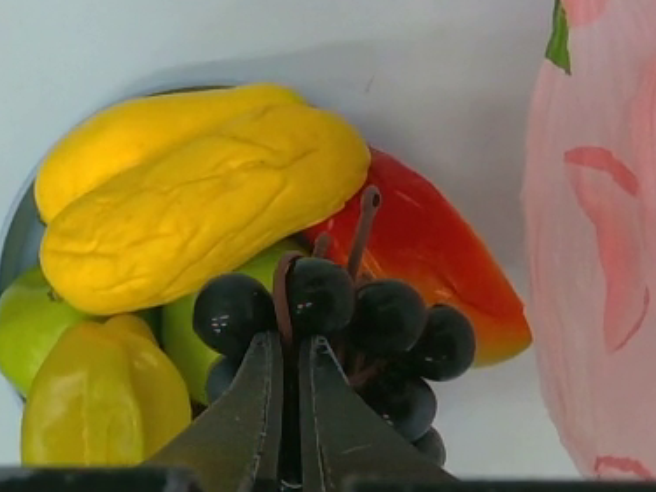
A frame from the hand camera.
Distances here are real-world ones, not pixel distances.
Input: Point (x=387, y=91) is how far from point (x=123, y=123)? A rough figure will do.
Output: Around 129 mm, point to point.
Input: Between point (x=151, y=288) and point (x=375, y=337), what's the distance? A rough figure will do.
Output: Straight line: 100 mm.
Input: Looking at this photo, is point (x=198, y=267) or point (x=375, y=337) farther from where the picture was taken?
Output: Point (x=198, y=267), by depth.
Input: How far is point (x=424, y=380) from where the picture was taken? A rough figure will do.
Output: Roughly 167 mm from the viewpoint.
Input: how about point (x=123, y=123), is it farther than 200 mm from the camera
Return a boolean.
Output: True
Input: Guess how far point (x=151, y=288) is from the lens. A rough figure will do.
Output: Estimated at 227 mm.
